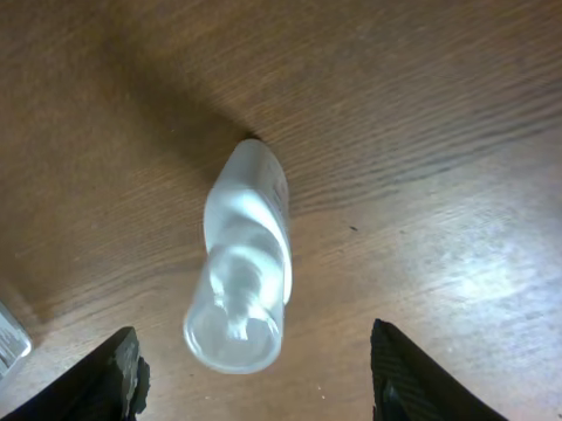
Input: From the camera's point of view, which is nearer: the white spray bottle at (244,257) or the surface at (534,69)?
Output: the white spray bottle at (244,257)
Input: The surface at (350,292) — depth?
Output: 27.0 cm
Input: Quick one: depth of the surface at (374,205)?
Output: 24.6 cm
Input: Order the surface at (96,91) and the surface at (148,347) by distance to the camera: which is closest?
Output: the surface at (96,91)
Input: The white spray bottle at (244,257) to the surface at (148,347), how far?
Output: 20.5 cm
